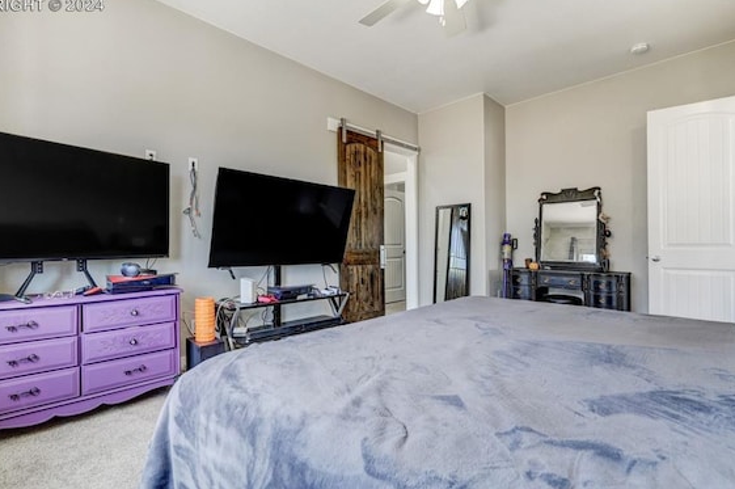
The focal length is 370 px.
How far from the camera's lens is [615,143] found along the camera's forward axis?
3959 millimetres

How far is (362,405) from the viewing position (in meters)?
0.83

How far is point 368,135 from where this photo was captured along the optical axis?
4362 millimetres

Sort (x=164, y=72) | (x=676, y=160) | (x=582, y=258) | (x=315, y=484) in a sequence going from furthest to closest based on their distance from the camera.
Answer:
(x=582, y=258) → (x=676, y=160) → (x=164, y=72) → (x=315, y=484)

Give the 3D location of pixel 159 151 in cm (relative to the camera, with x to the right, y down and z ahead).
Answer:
(-159, -71, 278)

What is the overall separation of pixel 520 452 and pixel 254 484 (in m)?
0.56

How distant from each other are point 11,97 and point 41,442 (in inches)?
78.4

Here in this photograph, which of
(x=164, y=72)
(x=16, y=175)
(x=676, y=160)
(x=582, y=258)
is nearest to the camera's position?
(x=16, y=175)

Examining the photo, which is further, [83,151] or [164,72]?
[164,72]

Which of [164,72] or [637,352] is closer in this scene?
[637,352]

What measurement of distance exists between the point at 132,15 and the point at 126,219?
5.03 ft

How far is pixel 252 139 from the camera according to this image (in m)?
3.34

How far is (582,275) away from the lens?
3848mm

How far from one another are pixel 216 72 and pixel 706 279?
177 inches

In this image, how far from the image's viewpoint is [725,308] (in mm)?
3066

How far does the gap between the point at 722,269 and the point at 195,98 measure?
14.9 feet

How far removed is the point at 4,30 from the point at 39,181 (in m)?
0.99

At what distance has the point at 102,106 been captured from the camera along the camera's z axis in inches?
99.4

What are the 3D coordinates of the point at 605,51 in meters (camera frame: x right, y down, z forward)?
(2.23, -1.80, 3.48)

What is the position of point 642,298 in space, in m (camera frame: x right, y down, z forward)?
(2.79, 0.55, 3.78)

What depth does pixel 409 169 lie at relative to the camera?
5.06 meters

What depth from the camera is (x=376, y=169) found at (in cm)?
448

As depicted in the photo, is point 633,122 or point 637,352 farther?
point 633,122
